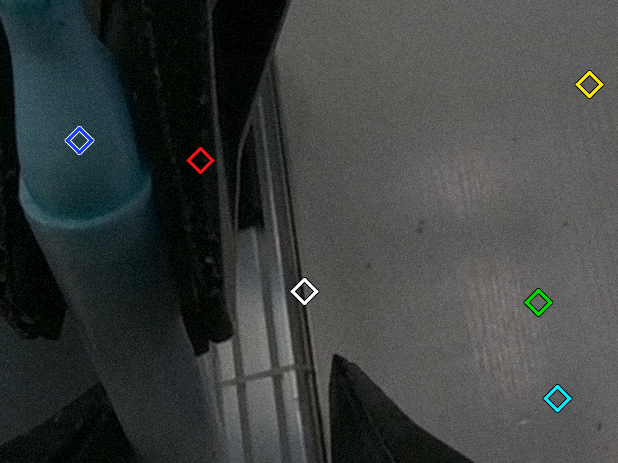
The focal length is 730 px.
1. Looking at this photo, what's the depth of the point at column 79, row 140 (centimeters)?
approximately 7.3 cm
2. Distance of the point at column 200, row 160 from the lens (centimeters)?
approximately 7.8 cm
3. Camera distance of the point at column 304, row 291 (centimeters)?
approximately 48.5 cm
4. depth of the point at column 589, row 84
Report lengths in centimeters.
approximately 42.2 cm
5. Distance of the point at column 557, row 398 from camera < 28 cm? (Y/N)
N
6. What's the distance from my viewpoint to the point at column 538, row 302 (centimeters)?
approximately 40.4 cm
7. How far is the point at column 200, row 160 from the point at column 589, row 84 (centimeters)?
approximately 38.9 cm
